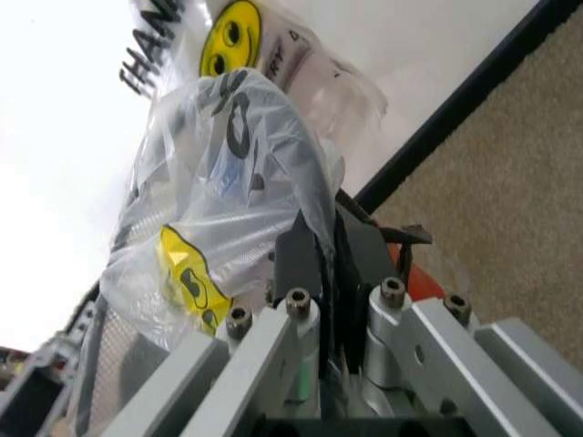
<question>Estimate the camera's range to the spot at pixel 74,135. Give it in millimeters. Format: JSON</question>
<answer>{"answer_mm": 432}</answer>
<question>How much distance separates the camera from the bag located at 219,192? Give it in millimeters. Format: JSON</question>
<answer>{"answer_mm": 159}</answer>
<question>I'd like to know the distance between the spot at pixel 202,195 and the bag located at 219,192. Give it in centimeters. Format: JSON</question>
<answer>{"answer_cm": 1.2}</answer>
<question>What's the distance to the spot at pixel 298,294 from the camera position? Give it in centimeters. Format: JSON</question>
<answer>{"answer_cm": 8.7}</answer>
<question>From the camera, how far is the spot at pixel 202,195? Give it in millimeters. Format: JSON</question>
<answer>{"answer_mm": 164}</answer>
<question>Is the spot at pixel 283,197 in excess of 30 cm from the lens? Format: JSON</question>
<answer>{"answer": false}</answer>
